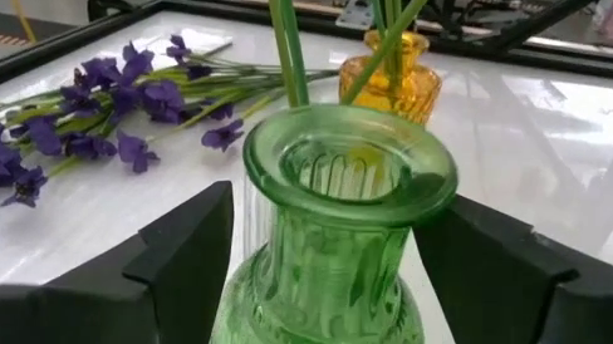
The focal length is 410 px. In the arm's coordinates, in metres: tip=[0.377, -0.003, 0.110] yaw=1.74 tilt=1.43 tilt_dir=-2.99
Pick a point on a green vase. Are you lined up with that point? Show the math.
Green vase: at (338, 234)
Going straight down, the gripper lands at: (322, 206)
Gap right in the image ≈ 0.000 m
Gap up in the image ≈ -0.024 m
Image right, in the arm's axes = (cos(yaw), sin(yaw)) = (cos(1.74), sin(1.74)) = (-0.168, 0.986)
Image up, in the arm's axes = (-sin(yaw), cos(yaw)) = (-0.986, -0.168)
Move = gap right * image right + gap up * image up = 0.000 * (-0.168, 0.986) + (-0.024) * (-0.986, -0.168) = (0.024, 0.004) m
Target = tip + move = (0.377, -0.003) + (0.024, 0.004) = (0.401, 0.001) m
Distance to move = sqrt(0.024^2 + 0.004^2) = 0.024 m
Lined up (within 0.02 m)? 0.024 >= 0.02, so no
